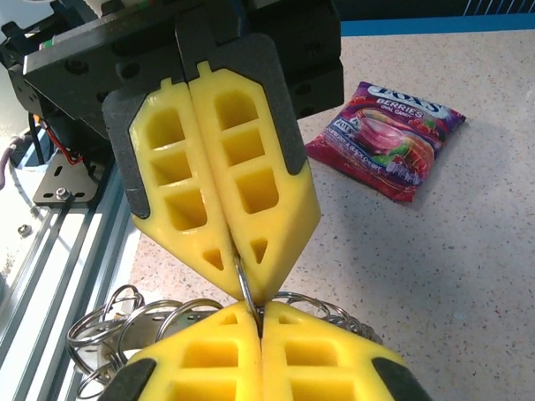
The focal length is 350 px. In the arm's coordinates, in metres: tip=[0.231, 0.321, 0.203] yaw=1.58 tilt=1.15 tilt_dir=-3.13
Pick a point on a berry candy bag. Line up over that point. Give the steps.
Berry candy bag: pixel (384, 140)
Going straight down, the gripper lands: below the image
Gap right in the image ≈ 0.132 m
Gap up in the image ≈ 0.246 m
Image right, in the arm's axes = (cos(yaw), sin(yaw)) = (cos(1.58), sin(1.58)) = (-0.009, 1.000)
Image up, in the arm's axes = (-sin(yaw), cos(yaw)) = (-1.000, -0.009)
Move = gap right × image right + gap up × image up = 0.132 × (-0.009, 1.000) + 0.246 × (-1.000, -0.009) = (-0.247, 0.130) m
Goal = tip + move = (0.231, 0.321) + (-0.247, 0.130) = (-0.016, 0.451) m
Distance to move = √((-0.247)² + 0.130²) = 0.279 m
Lined up already (within 0.02 m)? 0.279 ≥ 0.02, so no
